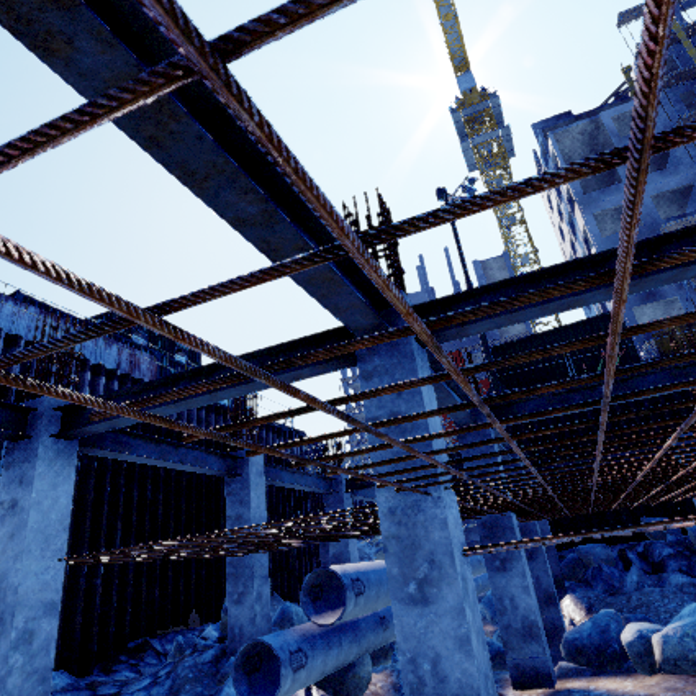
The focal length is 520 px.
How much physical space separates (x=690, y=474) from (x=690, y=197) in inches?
1630

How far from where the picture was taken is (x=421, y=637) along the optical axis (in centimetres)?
449

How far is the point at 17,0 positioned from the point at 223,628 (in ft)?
41.2

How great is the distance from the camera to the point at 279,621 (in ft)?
42.5

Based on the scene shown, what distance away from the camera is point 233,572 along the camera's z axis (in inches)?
423

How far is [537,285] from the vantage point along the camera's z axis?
206 inches

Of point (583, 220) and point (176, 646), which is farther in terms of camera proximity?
point (583, 220)

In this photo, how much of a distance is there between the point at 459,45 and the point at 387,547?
6705cm

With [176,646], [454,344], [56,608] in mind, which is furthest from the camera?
[454,344]

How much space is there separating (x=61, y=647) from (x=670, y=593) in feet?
49.0

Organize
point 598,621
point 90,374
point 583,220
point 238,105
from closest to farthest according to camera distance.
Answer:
point 238,105 < point 598,621 < point 90,374 < point 583,220

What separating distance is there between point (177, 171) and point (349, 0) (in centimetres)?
247

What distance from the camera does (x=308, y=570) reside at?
73.6 feet

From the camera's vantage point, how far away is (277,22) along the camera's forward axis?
523 millimetres

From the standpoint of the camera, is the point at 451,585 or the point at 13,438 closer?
the point at 451,585

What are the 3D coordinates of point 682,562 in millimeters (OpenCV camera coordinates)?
(9945, 6244, 16548)

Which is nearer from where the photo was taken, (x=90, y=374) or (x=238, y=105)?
(x=238, y=105)

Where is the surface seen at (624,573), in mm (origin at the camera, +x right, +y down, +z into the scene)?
(8379, 6700, 16855)

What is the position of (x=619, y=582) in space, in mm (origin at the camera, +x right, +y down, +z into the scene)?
(8165, 6893, 16748)

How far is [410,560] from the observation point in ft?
15.4

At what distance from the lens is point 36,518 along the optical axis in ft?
21.7

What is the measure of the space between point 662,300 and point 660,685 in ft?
111

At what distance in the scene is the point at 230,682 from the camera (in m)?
9.19
